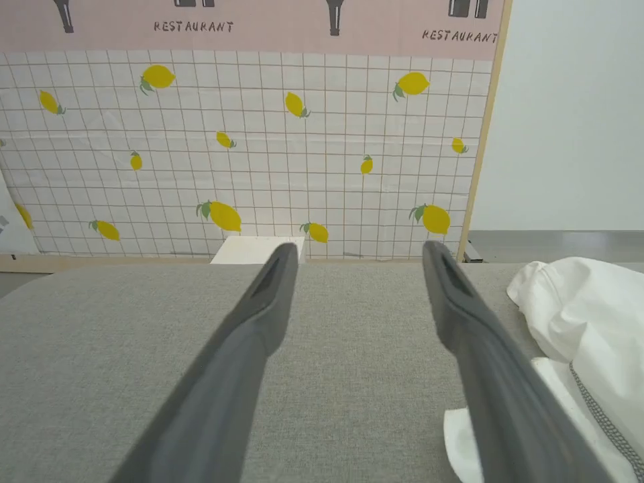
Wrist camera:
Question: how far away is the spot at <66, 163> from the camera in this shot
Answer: The spot at <66, 163> is at a depth of 88.1 cm.

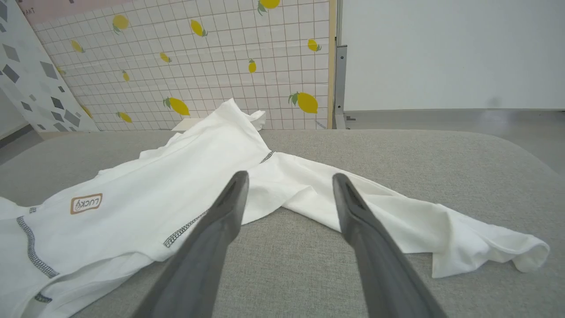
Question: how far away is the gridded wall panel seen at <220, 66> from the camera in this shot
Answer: The gridded wall panel seen at <220, 66> is at a depth of 85.8 cm.

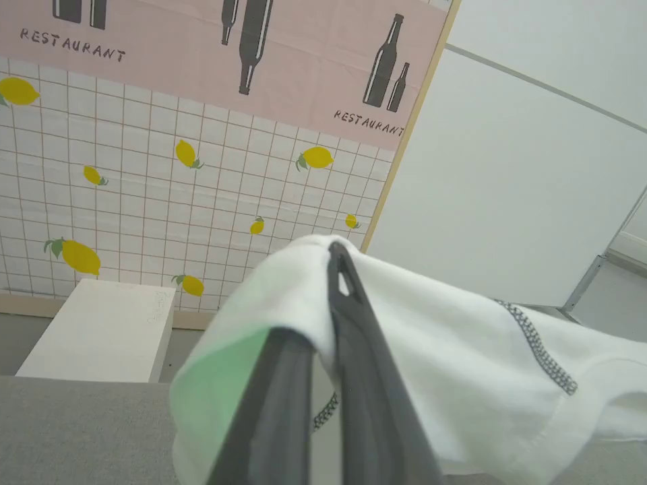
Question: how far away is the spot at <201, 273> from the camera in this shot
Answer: The spot at <201, 273> is at a depth of 84.8 cm.

